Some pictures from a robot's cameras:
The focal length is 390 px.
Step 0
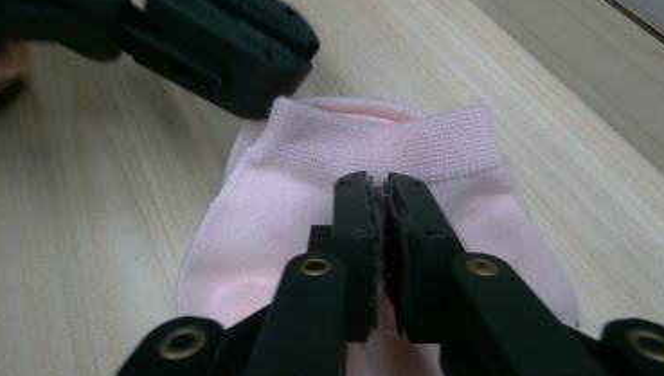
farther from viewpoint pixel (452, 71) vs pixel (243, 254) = Pixel (452, 71)
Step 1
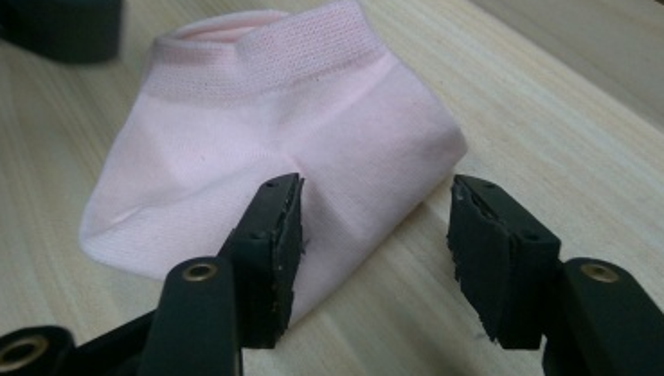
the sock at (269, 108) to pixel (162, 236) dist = 4.1 centimetres
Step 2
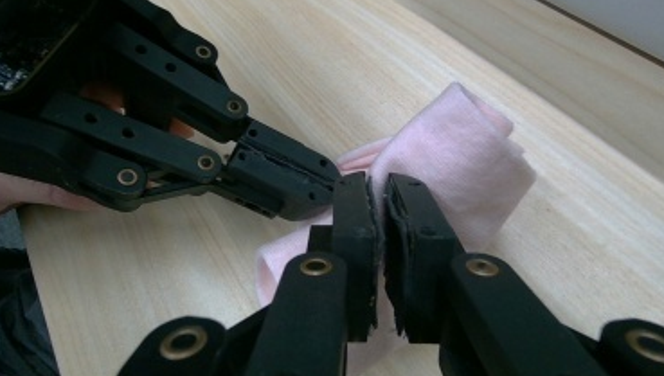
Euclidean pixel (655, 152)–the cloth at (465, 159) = 10.4 centimetres
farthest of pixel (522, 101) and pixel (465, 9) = Pixel (465, 9)
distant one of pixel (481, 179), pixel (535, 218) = Pixel (535, 218)
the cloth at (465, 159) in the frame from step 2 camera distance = 8.6 centimetres
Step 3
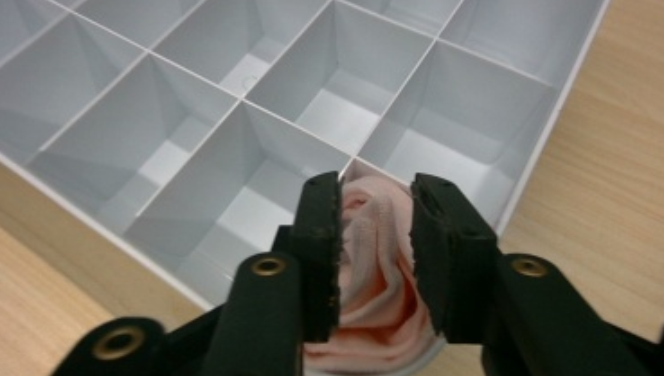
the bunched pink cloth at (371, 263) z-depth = 10.8 centimetres
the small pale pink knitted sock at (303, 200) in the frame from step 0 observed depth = 10.0 centimetres
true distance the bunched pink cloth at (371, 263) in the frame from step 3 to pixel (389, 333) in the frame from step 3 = 2.3 centimetres
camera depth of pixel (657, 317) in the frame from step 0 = 10.3 centimetres
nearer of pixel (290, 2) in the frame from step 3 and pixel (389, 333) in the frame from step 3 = Pixel (389, 333) in the frame from step 3
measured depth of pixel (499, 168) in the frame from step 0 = 9.5 centimetres
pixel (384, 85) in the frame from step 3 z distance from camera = 24.2 centimetres
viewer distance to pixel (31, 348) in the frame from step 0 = 11.6 centimetres
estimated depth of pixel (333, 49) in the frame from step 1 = 9.8 centimetres
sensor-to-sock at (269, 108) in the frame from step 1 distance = 10.3 centimetres
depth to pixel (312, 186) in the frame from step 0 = 10.0 centimetres
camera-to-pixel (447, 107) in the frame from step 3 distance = 21.9 centimetres
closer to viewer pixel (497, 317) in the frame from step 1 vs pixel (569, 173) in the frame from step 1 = Pixel (497, 317) in the frame from step 1
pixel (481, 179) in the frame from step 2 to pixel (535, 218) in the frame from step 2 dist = 6.7 centimetres
